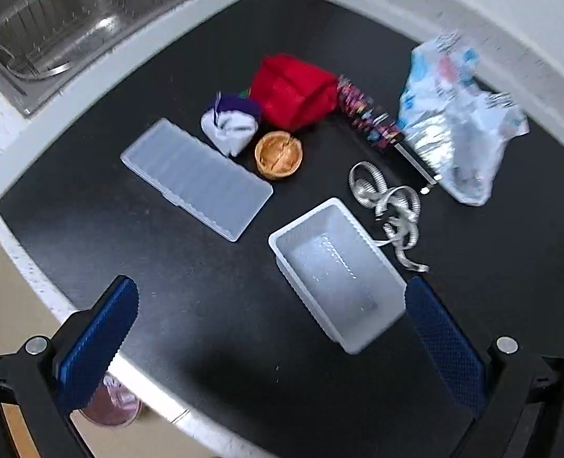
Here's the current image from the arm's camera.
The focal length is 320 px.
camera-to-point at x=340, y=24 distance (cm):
33
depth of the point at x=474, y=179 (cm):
23
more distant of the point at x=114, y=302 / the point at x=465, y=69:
point at x=465, y=69
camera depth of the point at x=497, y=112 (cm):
22
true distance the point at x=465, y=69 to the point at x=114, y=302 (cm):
31
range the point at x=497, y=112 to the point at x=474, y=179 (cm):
7
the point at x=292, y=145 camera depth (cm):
23
